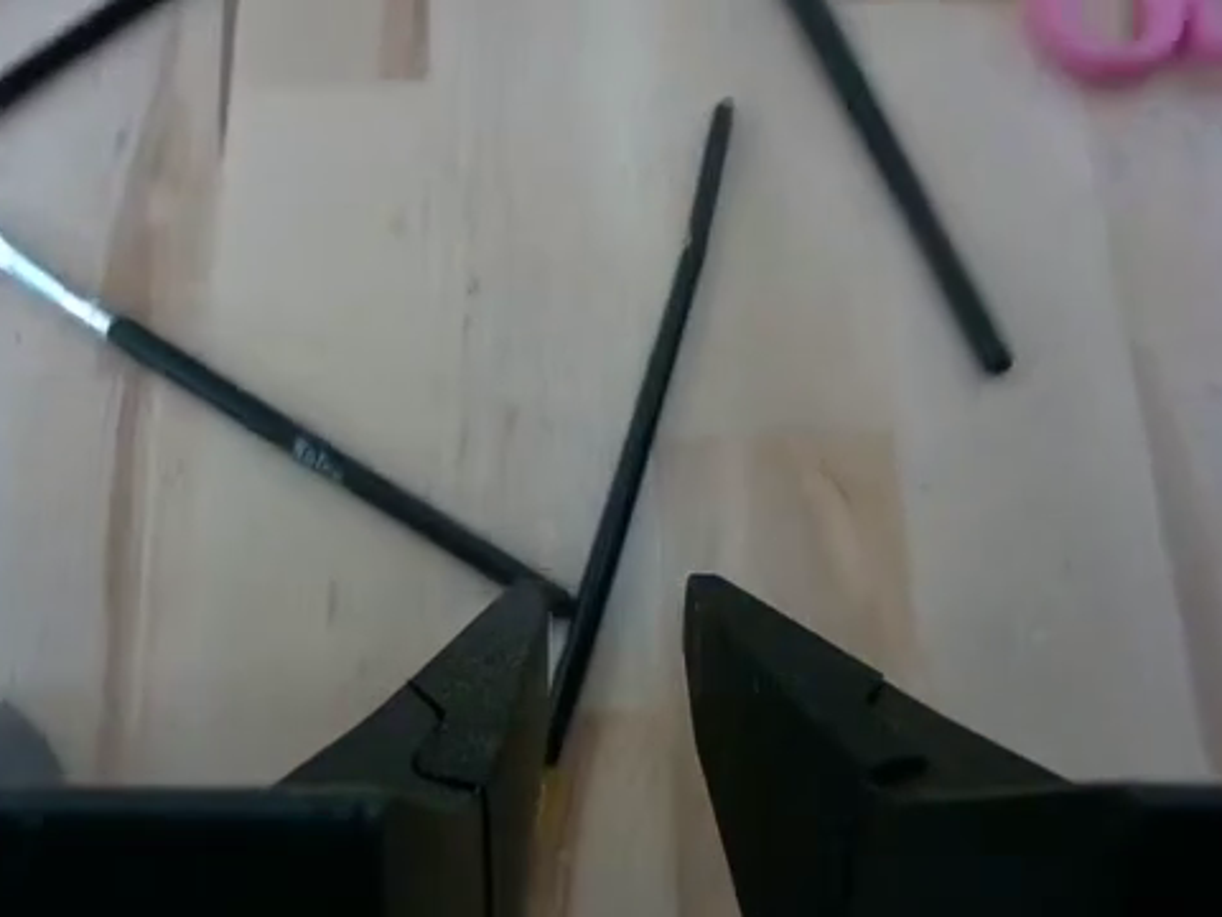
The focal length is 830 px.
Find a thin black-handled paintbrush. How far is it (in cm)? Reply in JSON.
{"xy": [675, 314], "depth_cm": 15.0}
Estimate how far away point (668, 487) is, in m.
0.14
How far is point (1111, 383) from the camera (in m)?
0.14
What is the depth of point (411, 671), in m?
0.14
